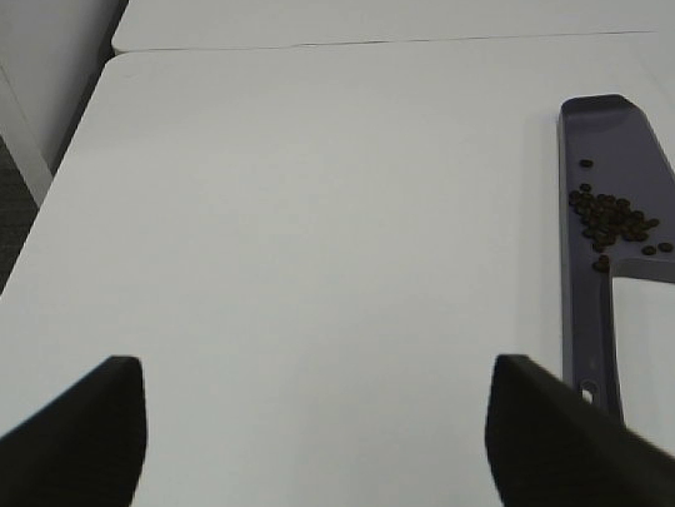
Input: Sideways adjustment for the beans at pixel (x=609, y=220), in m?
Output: About 0.238 m to the right.
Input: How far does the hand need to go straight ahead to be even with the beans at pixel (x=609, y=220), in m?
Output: 0.362 m from the fingertips.
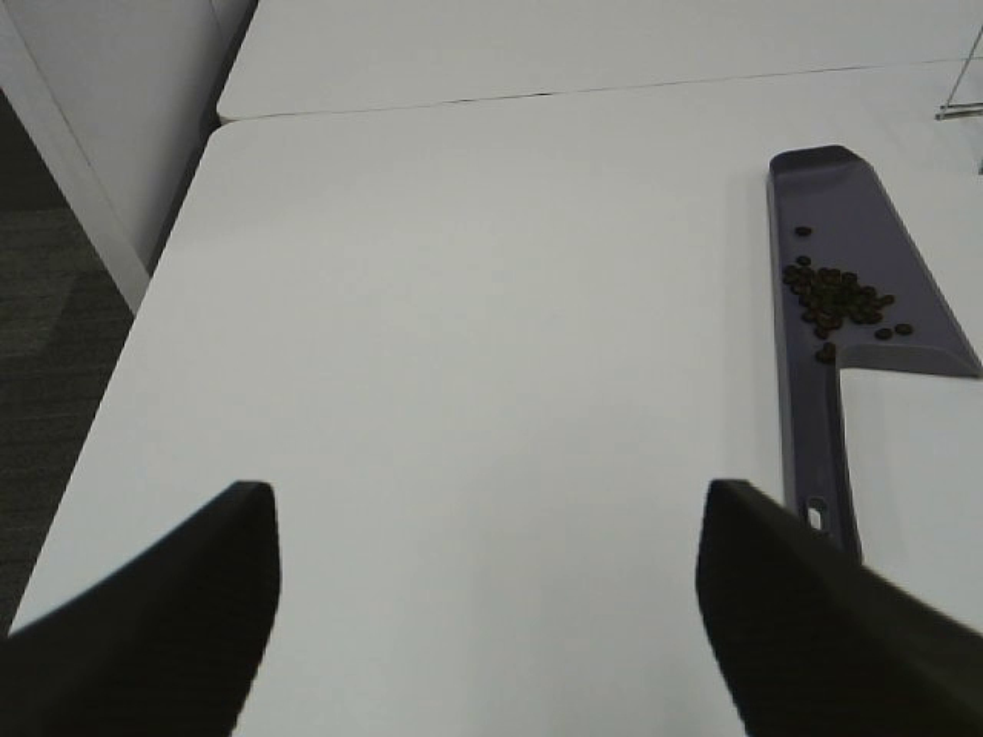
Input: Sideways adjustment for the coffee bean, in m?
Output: About 0.232 m to the right.
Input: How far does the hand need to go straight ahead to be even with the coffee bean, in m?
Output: 0.366 m from the fingertips.
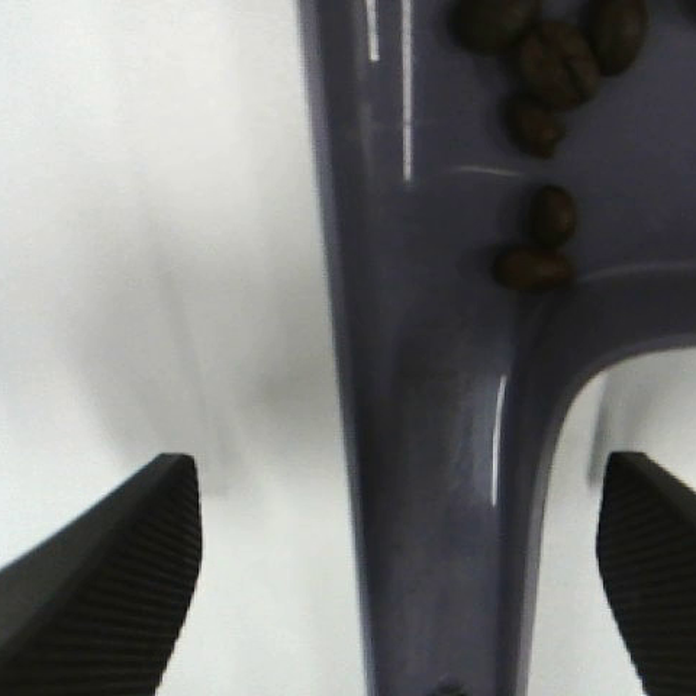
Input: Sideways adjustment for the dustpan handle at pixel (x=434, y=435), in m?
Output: About 0.008 m to the right.
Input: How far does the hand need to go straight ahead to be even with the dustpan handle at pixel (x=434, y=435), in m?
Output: 0.029 m from the fingertips.
